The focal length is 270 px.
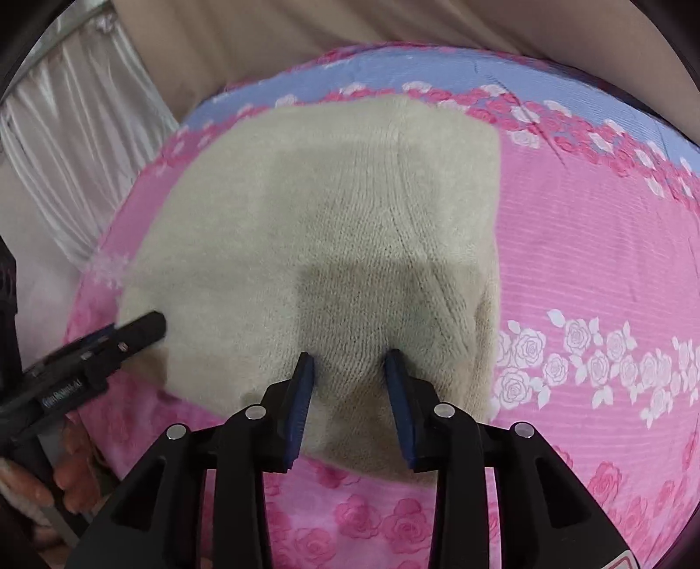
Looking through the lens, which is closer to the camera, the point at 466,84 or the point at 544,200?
the point at 544,200

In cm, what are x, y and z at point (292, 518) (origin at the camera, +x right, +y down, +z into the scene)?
(-3.8, 14.3, 12.6)

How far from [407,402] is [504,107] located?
13.23 inches

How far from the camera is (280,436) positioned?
0.066 metres

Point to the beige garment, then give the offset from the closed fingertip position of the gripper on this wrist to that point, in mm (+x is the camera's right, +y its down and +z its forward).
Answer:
(333,245), offset (-9, -57, -17)

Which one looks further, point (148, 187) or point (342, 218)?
point (148, 187)

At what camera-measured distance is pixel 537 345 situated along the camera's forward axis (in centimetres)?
13.5

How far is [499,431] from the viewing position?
68 mm

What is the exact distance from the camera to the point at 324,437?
0.104m

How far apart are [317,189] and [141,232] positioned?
34.1 cm

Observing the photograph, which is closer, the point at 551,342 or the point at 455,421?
the point at 455,421

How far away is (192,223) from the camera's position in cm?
13.5

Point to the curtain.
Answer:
(83, 145)

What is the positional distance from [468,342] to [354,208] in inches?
2.89

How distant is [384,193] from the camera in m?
0.114

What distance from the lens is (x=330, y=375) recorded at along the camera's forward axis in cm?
10.6

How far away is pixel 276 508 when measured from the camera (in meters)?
0.130

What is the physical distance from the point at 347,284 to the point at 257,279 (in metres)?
0.042

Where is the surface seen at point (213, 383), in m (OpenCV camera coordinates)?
(-0.069, 0.045, 0.118)
